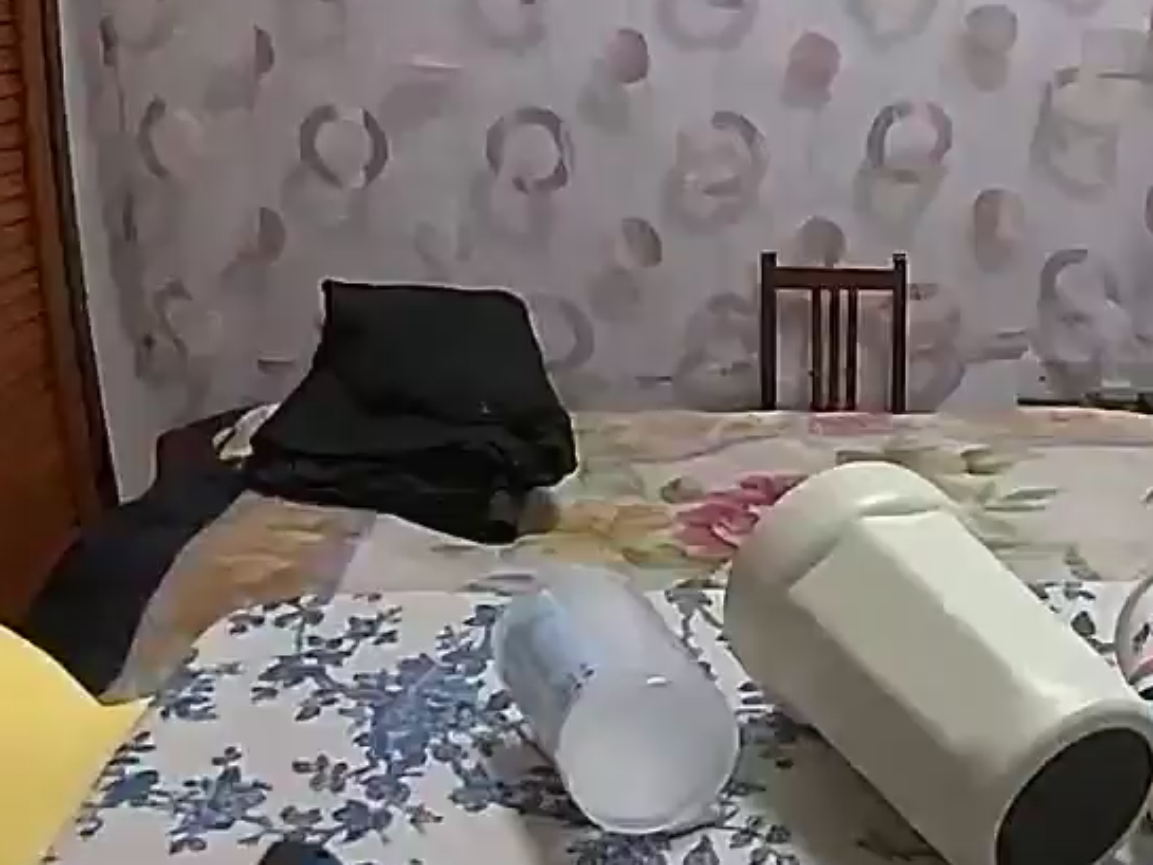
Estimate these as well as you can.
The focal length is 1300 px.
Input: If the frosted plastic cup were picked up and set down at the large cream flask, which way would it have moved across the image: left or right?
A: left
B: right
Output: B: right
Input: From what you can see, is the frosted plastic cup too wide to fit between fingers opened to 1 inch?
A: Yes
B: No
Output: A: Yes
